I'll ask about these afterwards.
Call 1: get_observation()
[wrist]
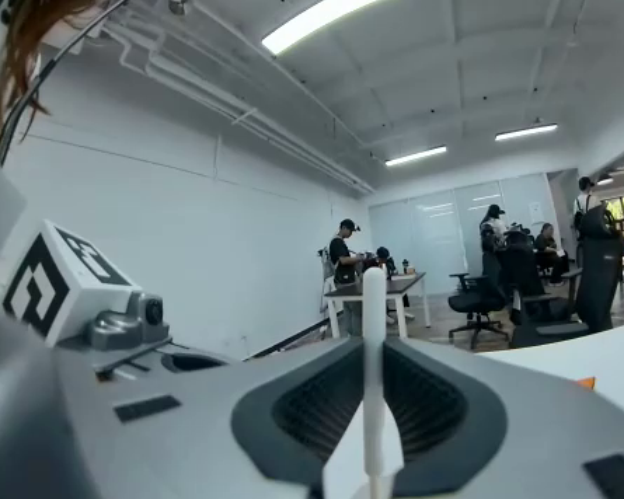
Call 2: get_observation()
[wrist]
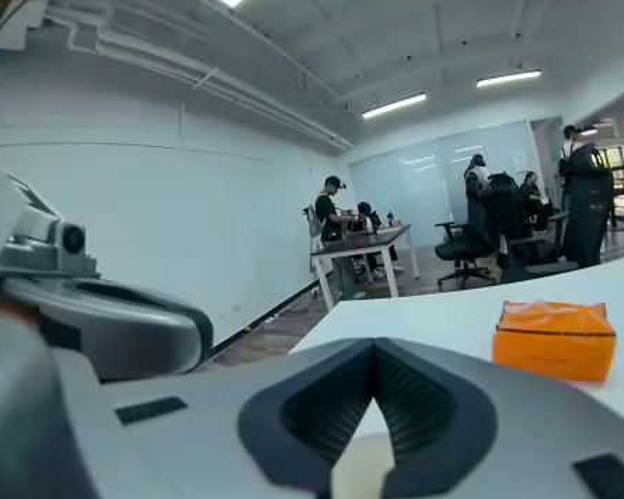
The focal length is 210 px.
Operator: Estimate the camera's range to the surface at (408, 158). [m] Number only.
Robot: 4.06
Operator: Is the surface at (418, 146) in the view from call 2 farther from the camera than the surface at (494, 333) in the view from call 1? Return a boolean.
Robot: True
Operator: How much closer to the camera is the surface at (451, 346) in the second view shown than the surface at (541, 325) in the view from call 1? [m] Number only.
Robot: 0.50
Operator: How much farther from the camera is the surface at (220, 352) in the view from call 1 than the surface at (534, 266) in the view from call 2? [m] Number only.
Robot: 1.64
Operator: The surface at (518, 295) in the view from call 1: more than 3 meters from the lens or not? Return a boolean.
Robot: False
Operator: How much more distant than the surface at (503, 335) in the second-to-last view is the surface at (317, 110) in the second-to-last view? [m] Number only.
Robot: 1.62
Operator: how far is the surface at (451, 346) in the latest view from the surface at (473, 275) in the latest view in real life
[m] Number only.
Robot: 2.11
